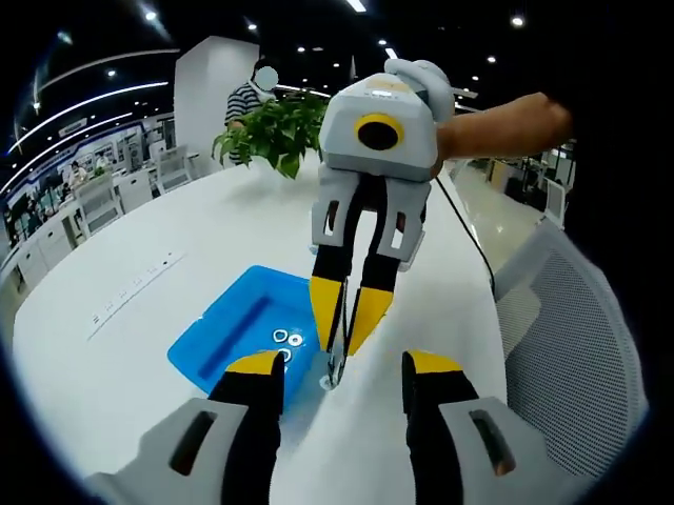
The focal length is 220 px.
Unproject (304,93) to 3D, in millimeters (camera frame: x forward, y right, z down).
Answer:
(556, -115, -501)

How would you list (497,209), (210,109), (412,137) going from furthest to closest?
(497,209)
(210,109)
(412,137)

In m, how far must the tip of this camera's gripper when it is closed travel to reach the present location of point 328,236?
0.079

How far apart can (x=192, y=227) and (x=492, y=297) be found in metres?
0.672

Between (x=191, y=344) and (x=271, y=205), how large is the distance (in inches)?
18.83

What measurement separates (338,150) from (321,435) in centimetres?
23.3

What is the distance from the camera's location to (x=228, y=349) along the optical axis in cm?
21.8

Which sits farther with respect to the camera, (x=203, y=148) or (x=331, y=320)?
(x=203, y=148)

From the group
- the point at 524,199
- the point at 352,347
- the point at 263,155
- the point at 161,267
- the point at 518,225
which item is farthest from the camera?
the point at 524,199

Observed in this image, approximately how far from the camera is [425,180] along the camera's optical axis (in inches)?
5.81

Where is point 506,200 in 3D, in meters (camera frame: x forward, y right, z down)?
(3.896, 3.685, -1.198)

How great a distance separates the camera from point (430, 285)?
33.8 centimetres

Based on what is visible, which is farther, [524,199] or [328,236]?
[524,199]

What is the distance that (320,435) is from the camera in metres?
0.151

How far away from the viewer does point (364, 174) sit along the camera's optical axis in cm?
15.8

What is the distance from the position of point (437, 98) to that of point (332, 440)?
27.5 cm

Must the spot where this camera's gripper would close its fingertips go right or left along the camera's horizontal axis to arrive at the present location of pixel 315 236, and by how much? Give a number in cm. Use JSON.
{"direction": "left", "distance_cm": 2.1}

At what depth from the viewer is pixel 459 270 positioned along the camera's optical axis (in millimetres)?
373

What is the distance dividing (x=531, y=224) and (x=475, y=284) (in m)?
4.160

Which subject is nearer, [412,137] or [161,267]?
[412,137]

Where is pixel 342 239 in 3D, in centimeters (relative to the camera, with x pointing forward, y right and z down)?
(14.8, 0.1, -1.0)

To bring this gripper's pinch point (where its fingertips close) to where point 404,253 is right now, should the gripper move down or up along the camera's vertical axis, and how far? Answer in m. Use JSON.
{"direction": "up", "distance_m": 0.059}

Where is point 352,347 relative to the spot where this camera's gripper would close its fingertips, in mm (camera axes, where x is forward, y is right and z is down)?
(16, 3, 1)

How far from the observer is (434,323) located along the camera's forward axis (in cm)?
27.1

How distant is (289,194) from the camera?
2.227ft

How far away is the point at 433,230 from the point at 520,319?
0.302m

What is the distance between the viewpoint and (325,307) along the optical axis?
13.7 centimetres
